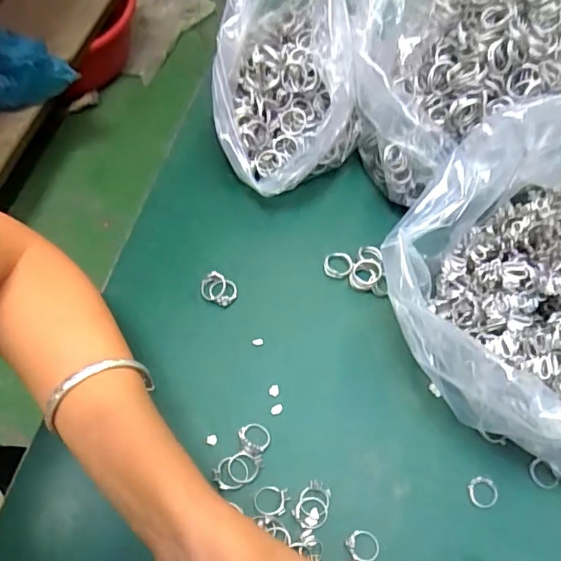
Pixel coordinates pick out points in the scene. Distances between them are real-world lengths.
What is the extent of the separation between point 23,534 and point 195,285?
21.6 centimetres

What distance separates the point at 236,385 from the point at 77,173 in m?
1.175

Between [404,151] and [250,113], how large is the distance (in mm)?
127

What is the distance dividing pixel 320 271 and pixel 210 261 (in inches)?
3.50

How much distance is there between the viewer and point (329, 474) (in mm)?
346

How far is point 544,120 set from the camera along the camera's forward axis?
325 mm

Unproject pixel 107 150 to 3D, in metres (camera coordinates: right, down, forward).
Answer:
(-0.463, -0.323, 1.437)

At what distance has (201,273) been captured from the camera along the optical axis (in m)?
0.416

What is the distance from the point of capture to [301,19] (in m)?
0.474

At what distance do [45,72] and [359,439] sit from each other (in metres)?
1.079

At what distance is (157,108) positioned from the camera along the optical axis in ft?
5.038

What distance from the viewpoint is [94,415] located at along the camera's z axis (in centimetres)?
25.3

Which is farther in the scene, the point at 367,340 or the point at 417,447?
the point at 367,340

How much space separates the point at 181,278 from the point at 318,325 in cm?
11.4

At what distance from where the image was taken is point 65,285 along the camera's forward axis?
0.302 m

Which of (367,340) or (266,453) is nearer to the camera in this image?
(266,453)

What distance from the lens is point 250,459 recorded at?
340 millimetres

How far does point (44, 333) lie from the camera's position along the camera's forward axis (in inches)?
11.10

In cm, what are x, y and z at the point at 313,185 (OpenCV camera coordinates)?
(2.6, -7.6, 48.7)

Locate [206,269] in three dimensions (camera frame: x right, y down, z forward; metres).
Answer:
(-0.060, -0.004, 0.418)
